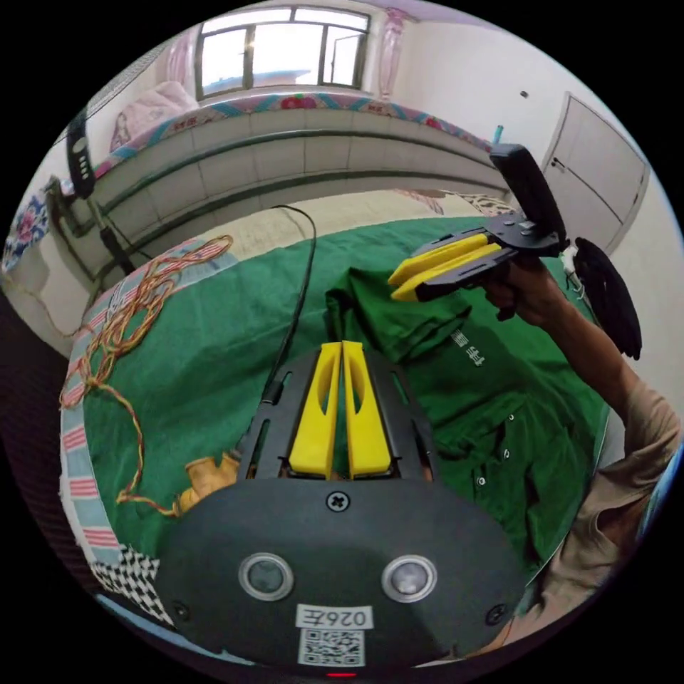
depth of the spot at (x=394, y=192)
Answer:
Around 53.9cm.
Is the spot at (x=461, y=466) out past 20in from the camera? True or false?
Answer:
False
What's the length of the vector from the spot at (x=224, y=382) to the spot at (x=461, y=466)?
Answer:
Approximately 31.0cm.
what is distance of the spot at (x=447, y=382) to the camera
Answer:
23.3cm.
